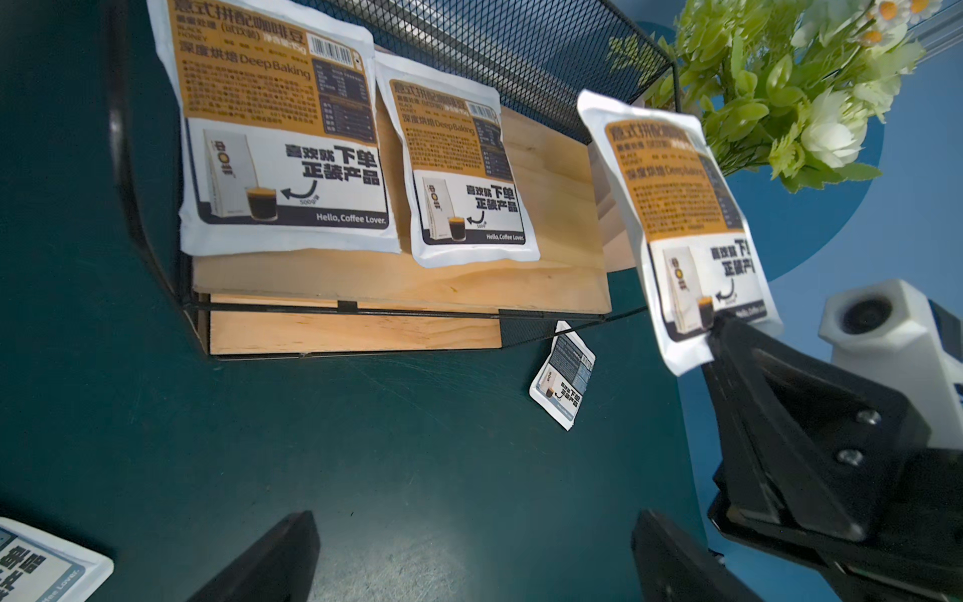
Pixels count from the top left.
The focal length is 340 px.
Q1. Which sits nearest the claw tips: the yellow-panel bag at pixel (682, 208) or the grey-blue bag at pixel (563, 380)?
A1. That would be the yellow-panel bag.

